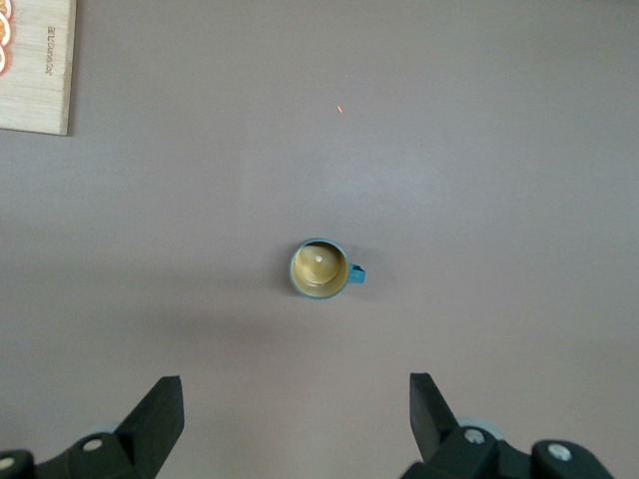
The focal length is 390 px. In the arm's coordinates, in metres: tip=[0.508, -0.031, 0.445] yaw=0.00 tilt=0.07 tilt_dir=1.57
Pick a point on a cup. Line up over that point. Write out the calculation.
Cup: pixel (319, 269)
Where the gripper would land: (312, 265)
Error right in the picture ≈ 0.011 m
Error up in the picture ≈ -0.007 m
Picture right, in the arm's axes = (cos(yaw), sin(yaw)) = (cos(0.00), sin(0.00)) = (1.000, 0.000)
Picture up, in the arm's axes = (-sin(yaw), cos(yaw)) = (0.000, 1.000)
Move = error right × picture right + error up × picture up = 0.011 × (1.000, 0.000) + (-0.007) × (0.000, 1.000) = (0.011, -0.007) m
New position = tip + move = (0.508, -0.031) + (0.011, -0.007) = (0.519, -0.038) m
Length of the move = √(0.011² + (-0.007)²) = 0.013 m
Lined up before the move (within 0.02 m)? 0.013 < 0.02, so yes
